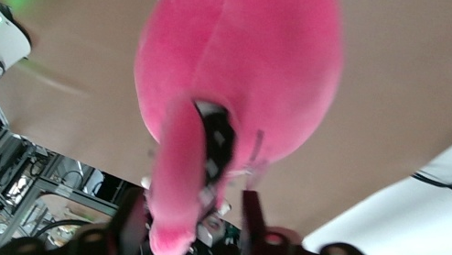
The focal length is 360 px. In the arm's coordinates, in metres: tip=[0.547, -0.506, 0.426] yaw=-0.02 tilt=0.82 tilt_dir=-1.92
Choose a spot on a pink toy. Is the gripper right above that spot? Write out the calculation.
Pink toy: pixel (242, 36)
Where the gripper would land: (219, 150)
Error right in the picture ≈ -0.010 m (as if seen from straight overhead; perspective puts the point's pixel right of the landing spot)
Error up in the picture ≈ 0.014 m
Picture right, in the arm's axes = (cos(yaw), sin(yaw)) = (cos(-0.02), sin(-0.02)) = (1.000, -0.020)
Picture up, in the arm's axes = (-sin(yaw), cos(yaw)) = (0.020, 1.000)
Move = error right × picture right + error up × picture up = -0.010 × (1.000, -0.020) + 0.014 × (0.020, 1.000) = (-0.010, 0.014) m
Target = tip + move = (0.547, -0.506) + (-0.010, 0.014) = (0.537, -0.492) m
Distance to move = √((-0.010)² + 0.014²) = 0.017 m
Lined up (within 0.02 m)? 0.017 < 0.02, so yes
